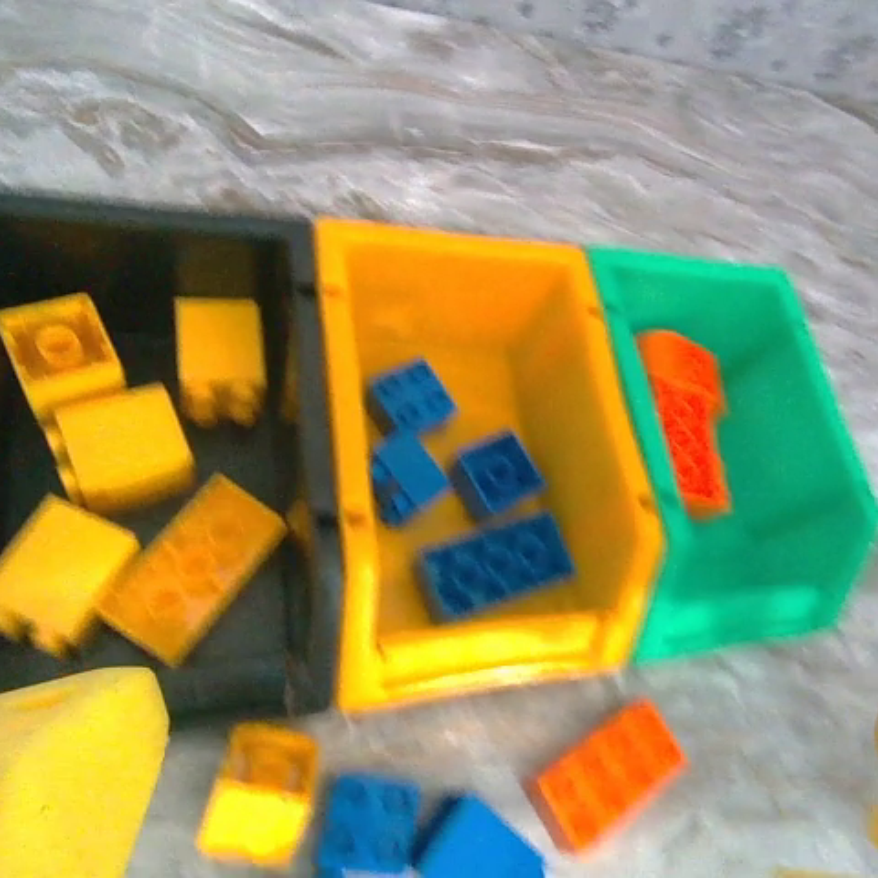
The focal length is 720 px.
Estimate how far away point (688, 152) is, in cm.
51.8
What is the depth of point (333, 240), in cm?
27.7
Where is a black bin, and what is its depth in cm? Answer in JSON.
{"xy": [119, 236], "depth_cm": 25.6}
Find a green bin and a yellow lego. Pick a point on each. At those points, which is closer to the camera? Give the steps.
Green bin: pixel (776, 606), depth ≈ 32.9 cm
Yellow lego: pixel (260, 792), depth ≈ 23.6 cm
Depths: 23.6 < 32.9
Closer: yellow lego
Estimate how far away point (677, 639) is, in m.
0.309
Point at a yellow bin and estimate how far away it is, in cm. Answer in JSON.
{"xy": [467, 256], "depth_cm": 30.3}
